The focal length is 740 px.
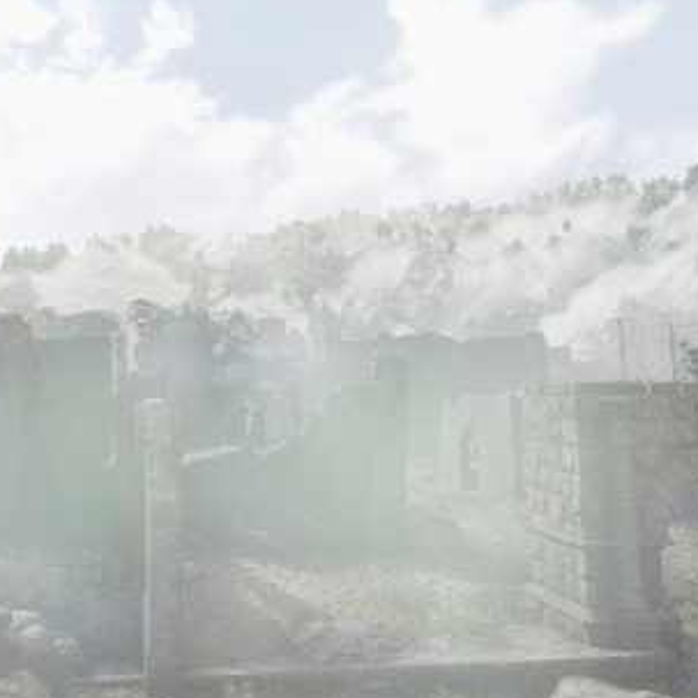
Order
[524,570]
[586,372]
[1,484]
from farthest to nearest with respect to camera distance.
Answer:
[586,372] > [524,570] > [1,484]

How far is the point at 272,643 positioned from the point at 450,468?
1277 inches

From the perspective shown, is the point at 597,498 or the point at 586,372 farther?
the point at 586,372

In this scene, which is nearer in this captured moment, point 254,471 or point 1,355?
point 1,355

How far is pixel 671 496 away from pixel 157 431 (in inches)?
490

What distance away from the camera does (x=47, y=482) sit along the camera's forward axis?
2437 cm

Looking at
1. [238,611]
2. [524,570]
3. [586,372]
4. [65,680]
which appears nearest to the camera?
[65,680]

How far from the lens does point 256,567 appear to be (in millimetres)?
22510

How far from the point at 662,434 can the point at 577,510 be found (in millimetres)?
2845

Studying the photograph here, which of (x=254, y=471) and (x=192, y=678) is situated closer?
(x=192, y=678)

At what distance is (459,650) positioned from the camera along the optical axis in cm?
1782

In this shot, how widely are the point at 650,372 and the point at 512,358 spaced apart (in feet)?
67.9

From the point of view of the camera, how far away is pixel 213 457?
1045 inches

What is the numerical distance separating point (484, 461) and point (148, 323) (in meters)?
30.1

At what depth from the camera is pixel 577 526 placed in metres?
19.2

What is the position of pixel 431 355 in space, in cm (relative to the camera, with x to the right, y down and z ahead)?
(726, 56, 7216)

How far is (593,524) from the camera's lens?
62.4 ft

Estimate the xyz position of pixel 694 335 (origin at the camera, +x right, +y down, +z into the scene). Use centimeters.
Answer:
(2404, -115, 5758)

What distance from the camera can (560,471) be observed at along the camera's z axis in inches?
780

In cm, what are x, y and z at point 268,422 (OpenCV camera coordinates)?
(-511, 441, 4441)

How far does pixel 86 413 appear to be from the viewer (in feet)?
111

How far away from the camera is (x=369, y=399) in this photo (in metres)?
28.9

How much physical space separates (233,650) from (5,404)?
12408mm
